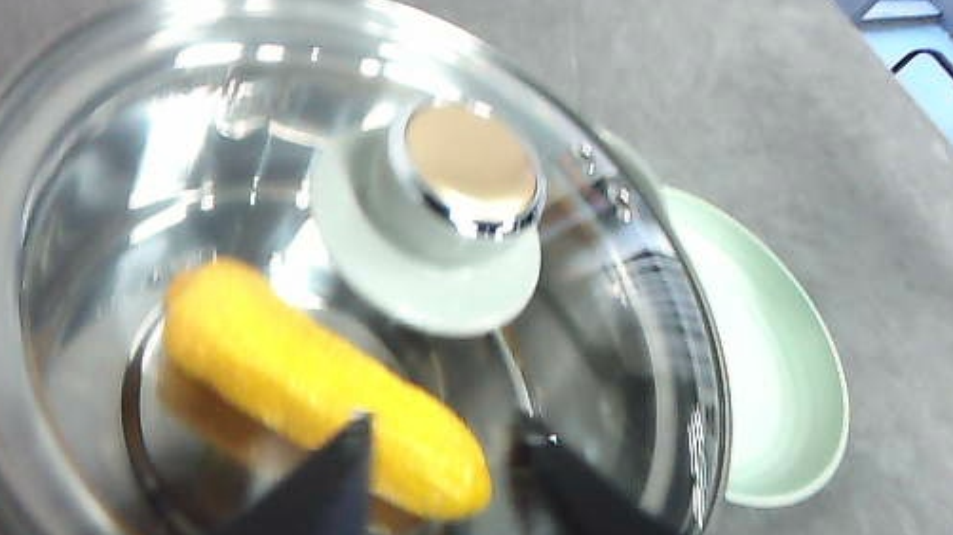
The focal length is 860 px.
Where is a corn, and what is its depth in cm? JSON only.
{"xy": [317, 386], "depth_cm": 29.1}
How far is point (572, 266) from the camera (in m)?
0.327
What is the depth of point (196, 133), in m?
0.305
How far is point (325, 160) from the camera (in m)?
0.239
